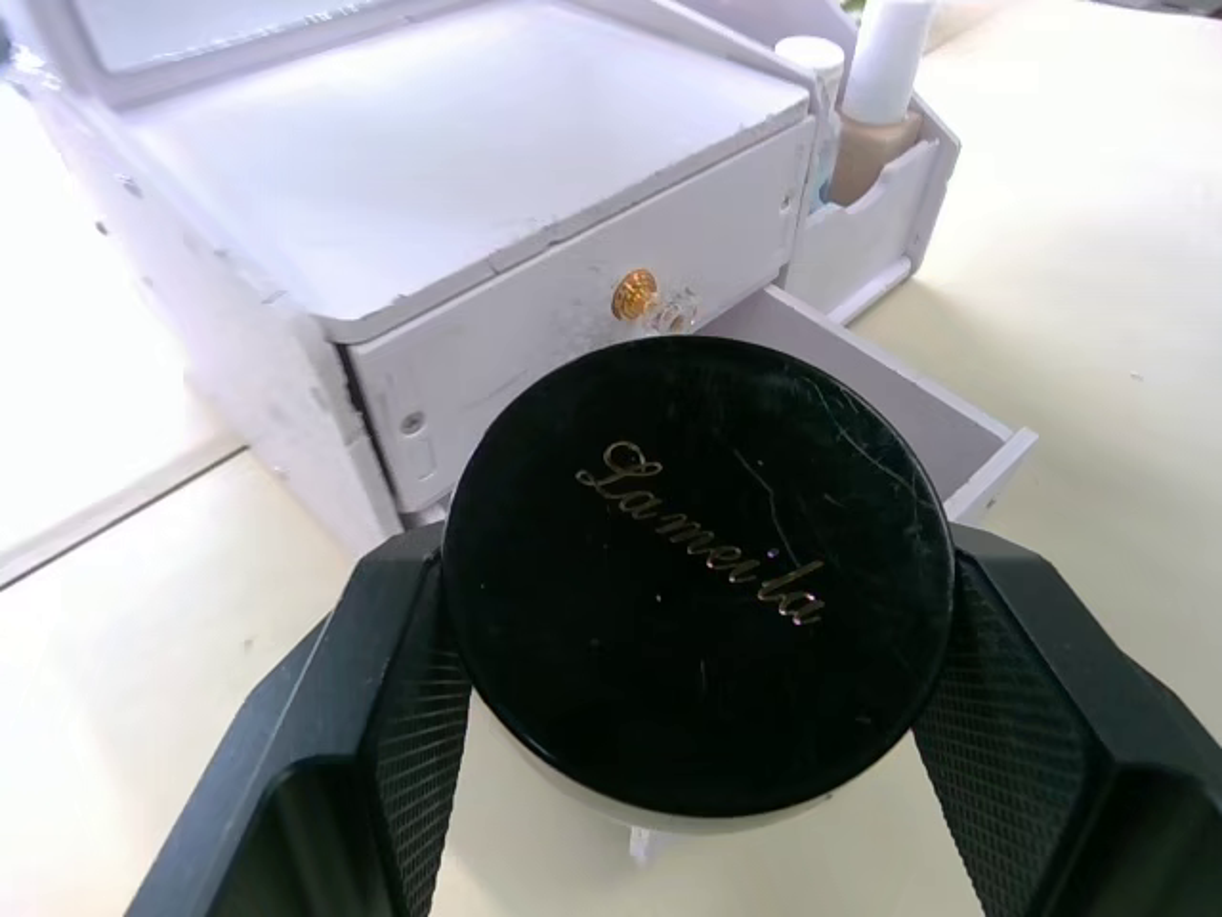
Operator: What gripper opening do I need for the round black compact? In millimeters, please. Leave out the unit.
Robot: 50
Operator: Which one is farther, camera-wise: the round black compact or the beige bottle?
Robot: beige bottle
